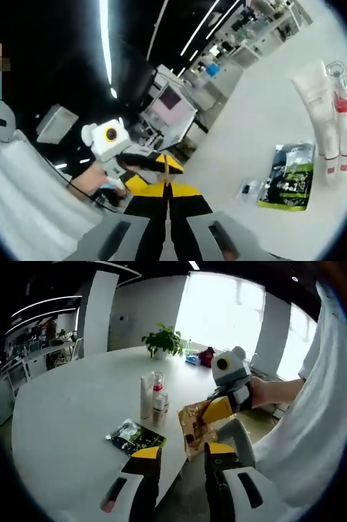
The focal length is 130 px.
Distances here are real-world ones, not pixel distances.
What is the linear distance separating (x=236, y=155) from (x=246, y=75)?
31.46 inches

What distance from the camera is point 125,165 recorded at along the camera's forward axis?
240 millimetres

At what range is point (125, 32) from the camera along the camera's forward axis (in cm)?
211.3

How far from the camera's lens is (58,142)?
2201 mm

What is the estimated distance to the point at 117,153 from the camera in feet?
0.747

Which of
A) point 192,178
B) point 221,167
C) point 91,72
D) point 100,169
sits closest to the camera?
point 100,169

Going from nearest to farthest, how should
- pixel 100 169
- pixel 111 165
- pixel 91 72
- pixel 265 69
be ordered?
pixel 111 165 → pixel 100 169 → pixel 265 69 → pixel 91 72

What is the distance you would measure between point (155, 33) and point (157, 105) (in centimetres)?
296.1

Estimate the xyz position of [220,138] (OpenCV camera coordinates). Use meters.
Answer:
(0.219, 0.040, 0.572)

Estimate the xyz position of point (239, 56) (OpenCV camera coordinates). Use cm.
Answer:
(110.1, -117.8, 164.1)

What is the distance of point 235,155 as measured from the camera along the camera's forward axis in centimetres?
39.4

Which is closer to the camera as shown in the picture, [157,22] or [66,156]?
[157,22]

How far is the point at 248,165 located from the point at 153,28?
3.553 metres

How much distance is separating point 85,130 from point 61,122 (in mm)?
2797

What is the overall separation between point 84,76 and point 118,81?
200.3 cm

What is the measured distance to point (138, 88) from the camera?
2.464 ft

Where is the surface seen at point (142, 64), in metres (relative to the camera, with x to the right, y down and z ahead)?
(-0.151, -0.331, 0.570)

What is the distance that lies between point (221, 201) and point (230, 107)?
59.6 centimetres

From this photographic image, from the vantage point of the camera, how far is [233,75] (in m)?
2.302

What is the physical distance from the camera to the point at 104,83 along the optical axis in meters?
2.786

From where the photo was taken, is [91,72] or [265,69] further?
[91,72]

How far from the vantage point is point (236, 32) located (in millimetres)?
3106

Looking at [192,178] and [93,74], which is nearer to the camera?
[192,178]
